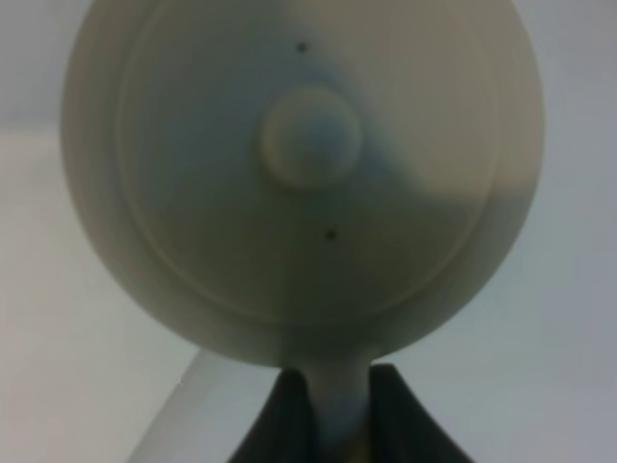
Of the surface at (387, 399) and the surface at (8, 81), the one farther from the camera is the surface at (8, 81).
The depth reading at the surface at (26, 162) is 0.217 m.
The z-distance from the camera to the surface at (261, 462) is 0.084 m.
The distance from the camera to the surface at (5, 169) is 0.216 m.
